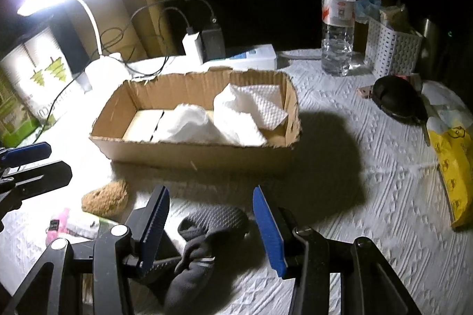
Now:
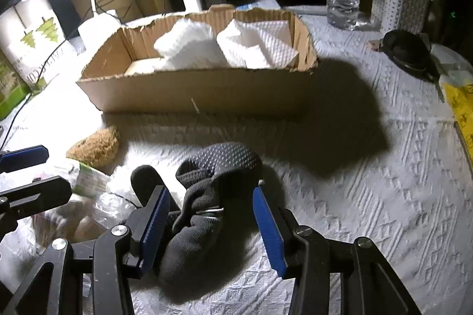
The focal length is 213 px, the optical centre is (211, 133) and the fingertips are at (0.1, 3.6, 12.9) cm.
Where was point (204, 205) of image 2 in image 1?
[200, 255]
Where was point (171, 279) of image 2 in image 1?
[173, 307]
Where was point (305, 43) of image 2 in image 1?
[293, 110]
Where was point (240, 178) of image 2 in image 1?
[228, 236]
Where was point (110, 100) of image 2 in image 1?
[119, 153]
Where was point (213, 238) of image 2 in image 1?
[205, 280]
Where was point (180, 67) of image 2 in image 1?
[181, 141]
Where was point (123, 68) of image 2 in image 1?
[129, 118]
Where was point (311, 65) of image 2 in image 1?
[294, 140]
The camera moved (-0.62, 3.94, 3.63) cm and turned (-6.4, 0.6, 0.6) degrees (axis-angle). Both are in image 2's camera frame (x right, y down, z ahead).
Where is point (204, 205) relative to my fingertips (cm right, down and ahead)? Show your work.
Same point in image 1: (200, 255)
Lens distortion: too large to triangulate
Depth by eye ≈ 14.0 cm
Right of the camera ≈ -0.5 cm
Down from the camera ≈ 4.9 cm
From the fingertips = (right, down, depth) - fingertips = (-0.5, 4.9, 14.0) - (0.1, 3.6, 12.9) = (-0.6, 1.3, 1.1) cm
Is that point where the fingertips would close? maybe
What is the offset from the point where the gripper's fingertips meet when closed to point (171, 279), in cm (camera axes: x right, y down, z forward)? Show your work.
Same point in image 1: (173, 307)
Lens distortion: too large to triangulate
Depth by eye ≈ 12.3 cm
Right of the camera ≈ -2.8 cm
Down from the camera ≈ 10.3 cm
From the fingertips = (right, down, depth) - fingertips = (-2.8, 10.3, 12.3) - (0.1, 3.6, 12.9) = (-2.9, 6.7, -0.6) cm
Is that point where the fingertips would close? no
